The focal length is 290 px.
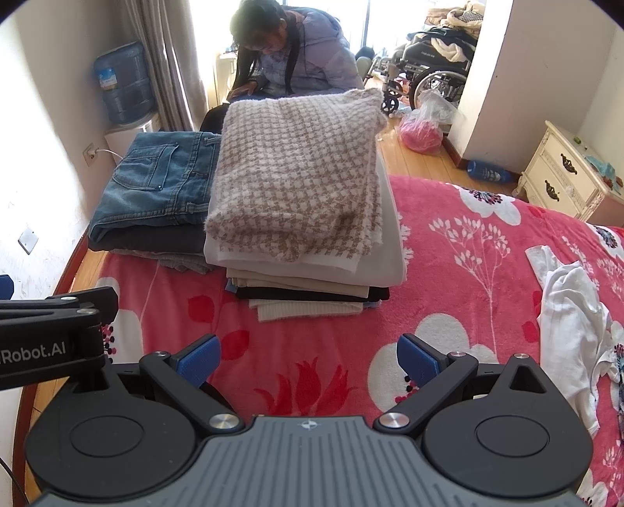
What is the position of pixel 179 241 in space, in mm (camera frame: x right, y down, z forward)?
(-191, -35, 392)

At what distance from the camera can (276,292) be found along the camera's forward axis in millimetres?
399

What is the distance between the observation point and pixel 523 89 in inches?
39.33

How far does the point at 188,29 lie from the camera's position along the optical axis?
2.920ft

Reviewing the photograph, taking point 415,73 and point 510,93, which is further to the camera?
point 415,73

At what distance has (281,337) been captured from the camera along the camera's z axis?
15.51 inches

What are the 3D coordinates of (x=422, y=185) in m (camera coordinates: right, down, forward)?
(0.245, -0.175, 0.591)

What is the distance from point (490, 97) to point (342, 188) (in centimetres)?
143.1

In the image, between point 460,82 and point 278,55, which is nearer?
point 278,55

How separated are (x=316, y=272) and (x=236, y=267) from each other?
0.104 metres

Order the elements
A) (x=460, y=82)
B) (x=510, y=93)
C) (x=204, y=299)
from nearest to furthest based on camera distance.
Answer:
(x=204, y=299)
(x=510, y=93)
(x=460, y=82)

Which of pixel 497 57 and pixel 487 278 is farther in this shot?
pixel 497 57

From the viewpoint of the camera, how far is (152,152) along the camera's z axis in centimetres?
41.5

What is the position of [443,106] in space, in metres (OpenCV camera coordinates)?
(0.779, -0.938, 1.398)

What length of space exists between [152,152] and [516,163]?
6.112 feet

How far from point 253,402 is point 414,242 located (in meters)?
0.373

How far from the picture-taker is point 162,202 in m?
0.372

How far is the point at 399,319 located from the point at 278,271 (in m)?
0.197

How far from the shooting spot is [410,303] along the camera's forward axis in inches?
17.11

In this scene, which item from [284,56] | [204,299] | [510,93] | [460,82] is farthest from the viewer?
[460,82]

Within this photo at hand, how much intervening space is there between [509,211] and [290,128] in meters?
0.559

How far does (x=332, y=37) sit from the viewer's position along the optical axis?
0.760 metres

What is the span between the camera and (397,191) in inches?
22.54
